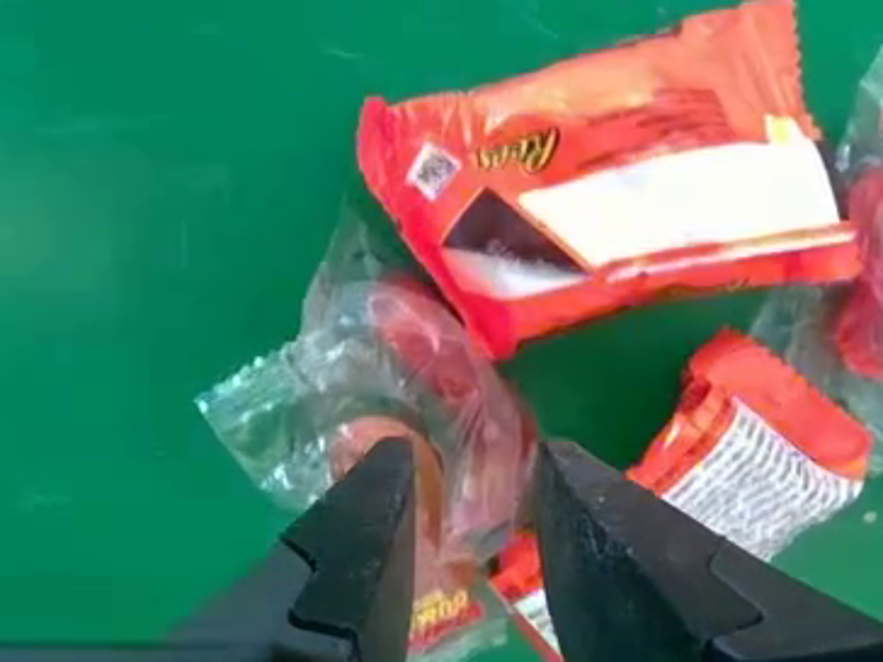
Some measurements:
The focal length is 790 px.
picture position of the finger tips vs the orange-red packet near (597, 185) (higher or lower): lower
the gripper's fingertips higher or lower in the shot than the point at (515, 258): lower
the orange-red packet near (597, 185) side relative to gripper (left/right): right
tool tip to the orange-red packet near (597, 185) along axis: 46 millimeters
